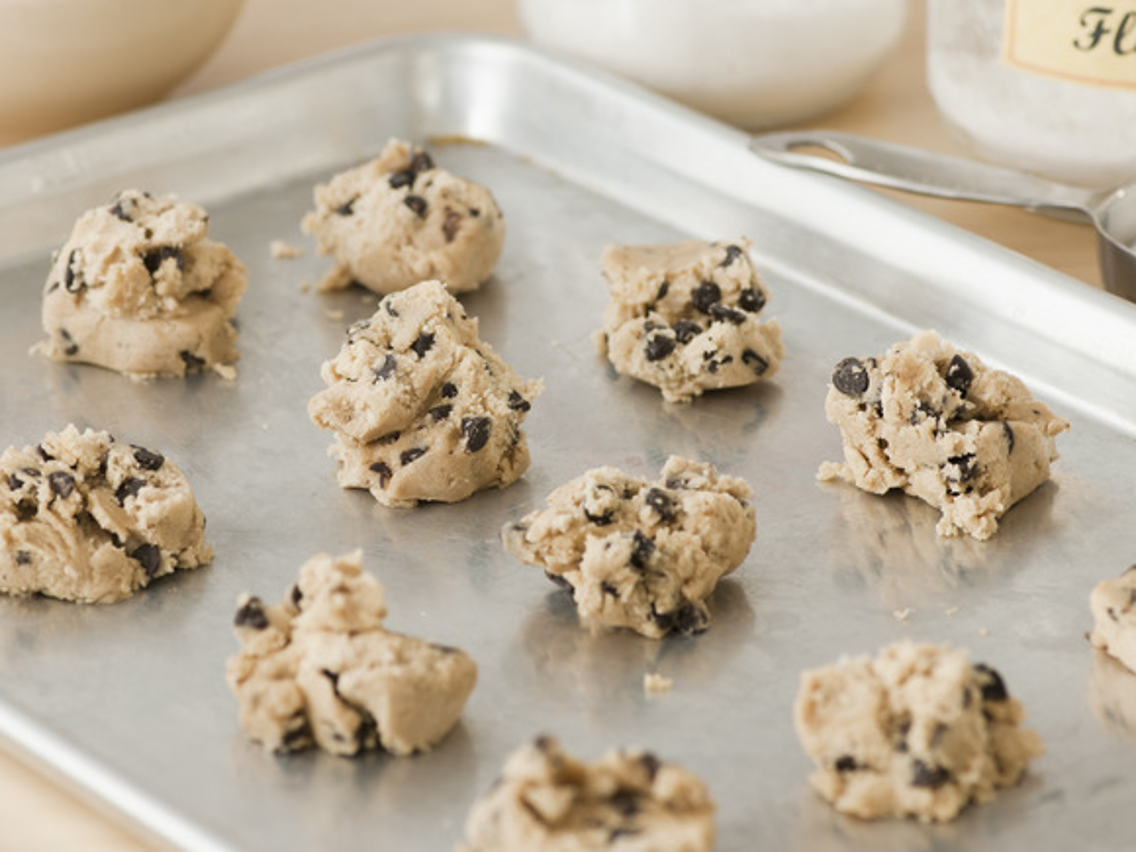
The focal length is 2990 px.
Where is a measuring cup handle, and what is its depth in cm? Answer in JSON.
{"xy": [919, 171], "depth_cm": 69.0}
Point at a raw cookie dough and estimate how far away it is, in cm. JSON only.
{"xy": [73, 520], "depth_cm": 57.5}
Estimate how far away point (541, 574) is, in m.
0.579
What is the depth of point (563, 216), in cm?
72.1
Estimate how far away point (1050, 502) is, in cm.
60.1
